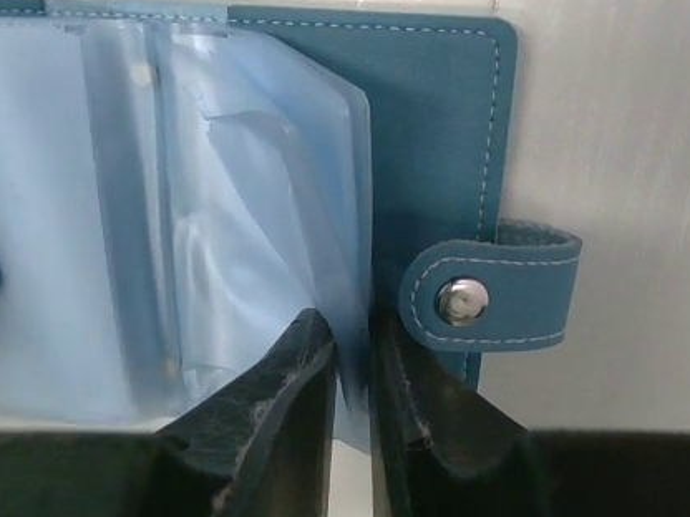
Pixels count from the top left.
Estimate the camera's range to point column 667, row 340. 136 mm
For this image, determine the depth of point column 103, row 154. 144 mm
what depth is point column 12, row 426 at 189 mm
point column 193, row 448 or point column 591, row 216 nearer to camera Point column 193, row 448
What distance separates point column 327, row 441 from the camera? 122 mm
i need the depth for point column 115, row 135 142 mm
